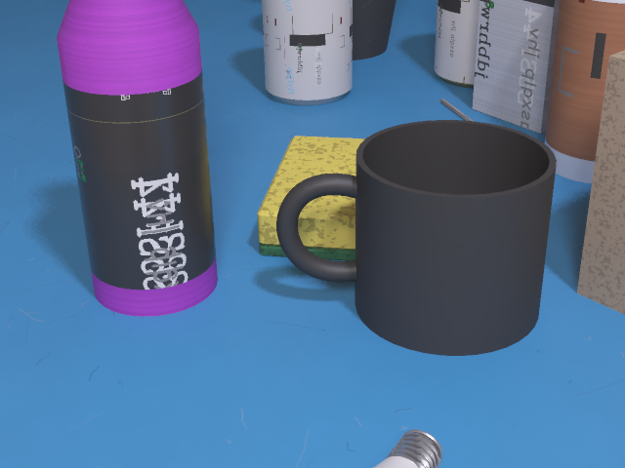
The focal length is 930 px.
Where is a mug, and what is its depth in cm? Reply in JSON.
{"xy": [439, 242], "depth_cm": 38.5}
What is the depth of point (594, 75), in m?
0.538
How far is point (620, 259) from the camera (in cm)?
42.9
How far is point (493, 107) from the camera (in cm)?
66.7
